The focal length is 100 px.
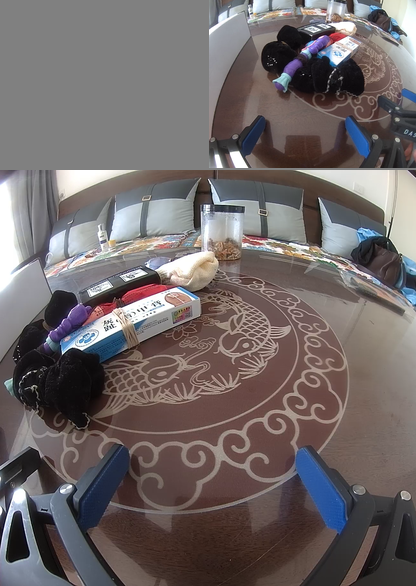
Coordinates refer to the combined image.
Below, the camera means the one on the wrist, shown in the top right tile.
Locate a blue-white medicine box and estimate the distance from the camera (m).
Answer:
(339,51), 0.165 m

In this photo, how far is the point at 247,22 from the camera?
0.662ft

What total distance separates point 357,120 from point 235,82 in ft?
0.713

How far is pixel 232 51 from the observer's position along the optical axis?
15.7 cm

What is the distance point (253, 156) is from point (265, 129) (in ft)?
0.145

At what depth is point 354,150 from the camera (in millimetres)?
93

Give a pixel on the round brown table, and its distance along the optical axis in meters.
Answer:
(307, 121), 0.114 meters

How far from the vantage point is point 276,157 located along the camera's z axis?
8.2 centimetres

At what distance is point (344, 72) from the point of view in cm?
12.0

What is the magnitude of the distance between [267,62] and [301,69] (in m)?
0.057

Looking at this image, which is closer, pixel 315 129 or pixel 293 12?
pixel 315 129

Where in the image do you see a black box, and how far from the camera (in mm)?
(316, 30), 195 mm

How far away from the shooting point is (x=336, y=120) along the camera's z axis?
0.117 meters

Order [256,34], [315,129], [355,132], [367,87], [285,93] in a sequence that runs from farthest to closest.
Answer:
[256,34] > [367,87] > [285,93] > [315,129] > [355,132]

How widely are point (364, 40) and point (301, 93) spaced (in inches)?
11.98

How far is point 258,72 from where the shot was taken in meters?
0.155

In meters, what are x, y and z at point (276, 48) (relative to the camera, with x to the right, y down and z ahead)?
(-0.056, -0.057, 0.138)

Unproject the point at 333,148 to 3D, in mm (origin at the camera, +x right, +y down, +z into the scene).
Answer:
(28, 78, 95)

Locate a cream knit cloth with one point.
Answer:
[345, 28]

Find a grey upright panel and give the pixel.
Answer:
[222, 44]

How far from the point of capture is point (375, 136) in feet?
0.206
